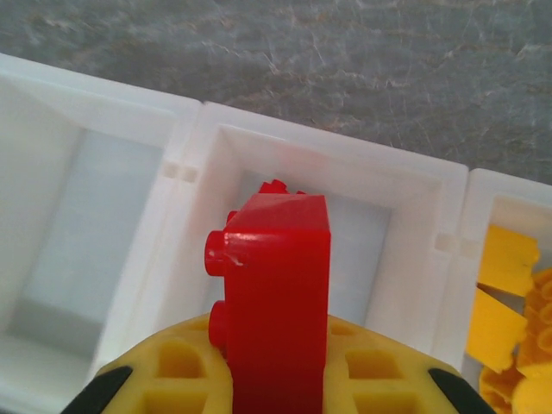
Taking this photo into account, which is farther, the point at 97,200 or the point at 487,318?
the point at 97,200

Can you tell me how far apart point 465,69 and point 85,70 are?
0.274m

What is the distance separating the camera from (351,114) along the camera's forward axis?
231mm

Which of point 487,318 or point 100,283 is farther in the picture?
point 100,283

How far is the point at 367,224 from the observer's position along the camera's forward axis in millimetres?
216

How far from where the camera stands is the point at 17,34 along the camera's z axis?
25.8 centimetres

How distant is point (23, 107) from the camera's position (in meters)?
0.183

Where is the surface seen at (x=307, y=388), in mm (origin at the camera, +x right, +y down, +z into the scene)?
(5, 34, 62)

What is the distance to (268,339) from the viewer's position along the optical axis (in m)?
0.061

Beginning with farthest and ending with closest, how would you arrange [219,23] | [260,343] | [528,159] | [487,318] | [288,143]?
[219,23] → [528,159] → [487,318] → [288,143] → [260,343]

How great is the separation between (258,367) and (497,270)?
163 millimetres

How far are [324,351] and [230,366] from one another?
0.059ft

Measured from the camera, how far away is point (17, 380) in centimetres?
17.3

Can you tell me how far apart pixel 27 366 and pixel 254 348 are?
19.0 centimetres

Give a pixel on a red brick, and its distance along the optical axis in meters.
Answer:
(276, 293), 0.059 meters

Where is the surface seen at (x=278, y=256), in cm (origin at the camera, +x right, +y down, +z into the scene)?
(0.0, 0.9, 5.8)

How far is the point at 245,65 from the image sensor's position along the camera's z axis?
242 millimetres

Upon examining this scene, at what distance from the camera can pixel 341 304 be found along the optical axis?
20.9 centimetres
